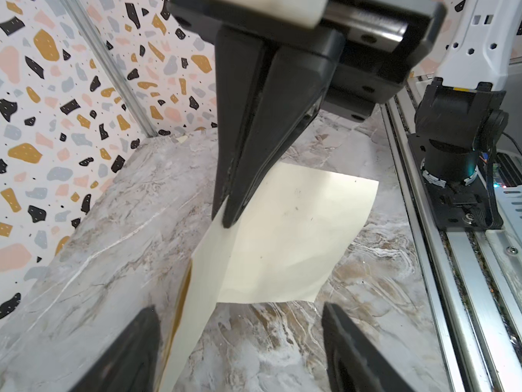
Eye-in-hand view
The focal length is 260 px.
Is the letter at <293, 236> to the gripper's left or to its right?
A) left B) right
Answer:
B
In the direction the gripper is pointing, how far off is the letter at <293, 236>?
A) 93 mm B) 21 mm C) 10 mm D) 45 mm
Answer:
A
